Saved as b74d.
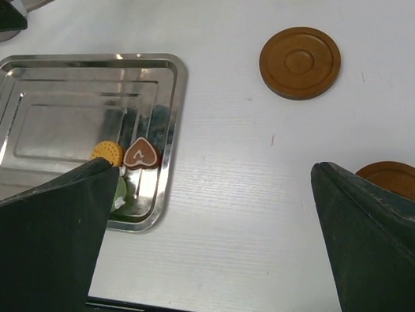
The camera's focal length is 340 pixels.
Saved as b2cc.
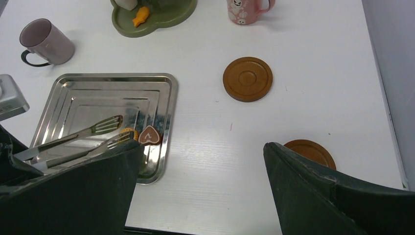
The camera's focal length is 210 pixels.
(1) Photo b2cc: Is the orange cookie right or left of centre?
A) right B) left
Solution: B) left
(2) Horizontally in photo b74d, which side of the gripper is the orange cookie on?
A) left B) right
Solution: A) left
